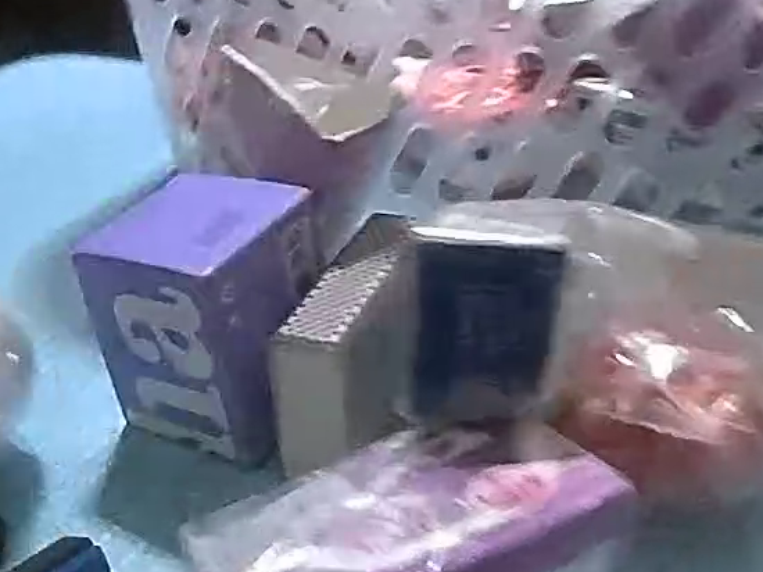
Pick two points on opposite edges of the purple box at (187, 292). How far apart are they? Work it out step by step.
Physical size ≈ 5.9 cm
Opposite edges: (152, 432), (218, 175)
Size in the image = √((218 - 152)² + (432 - 175)²) = 265 px
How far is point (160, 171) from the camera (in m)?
0.36
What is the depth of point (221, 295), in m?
0.20
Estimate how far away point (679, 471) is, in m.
0.18
